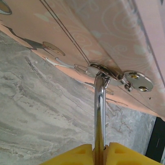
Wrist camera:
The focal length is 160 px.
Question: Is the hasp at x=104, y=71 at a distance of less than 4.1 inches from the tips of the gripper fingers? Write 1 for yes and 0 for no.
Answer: 1

